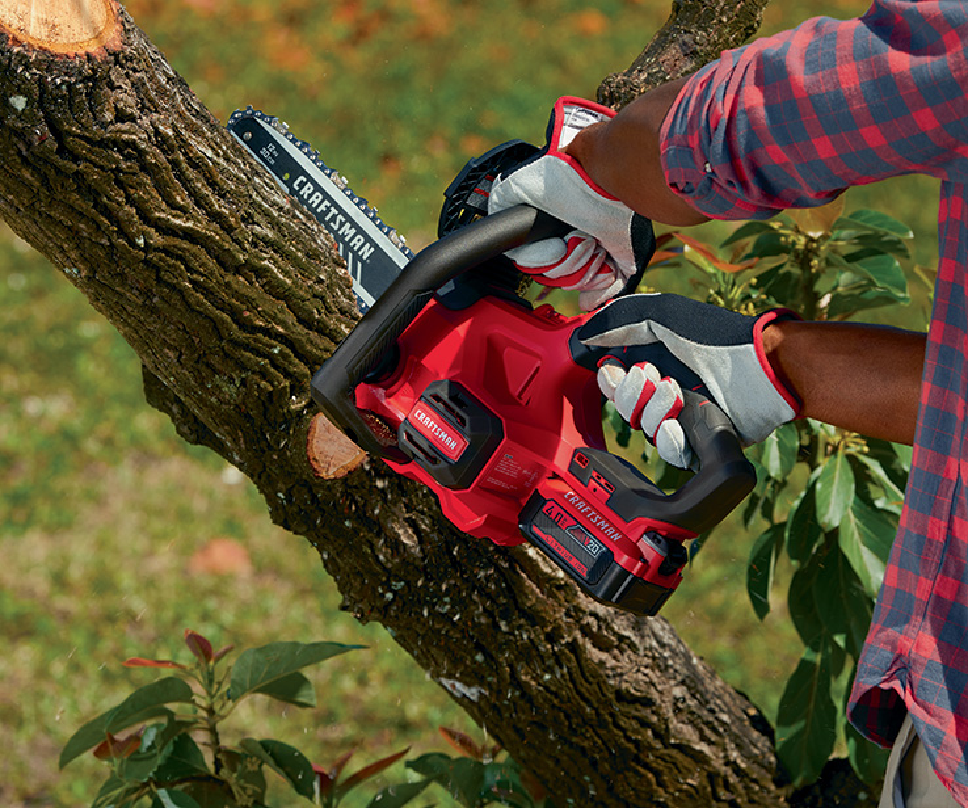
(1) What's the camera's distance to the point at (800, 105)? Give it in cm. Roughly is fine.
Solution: 91
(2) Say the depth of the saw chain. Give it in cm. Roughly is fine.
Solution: 142
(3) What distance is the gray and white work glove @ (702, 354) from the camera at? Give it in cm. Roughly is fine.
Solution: 107
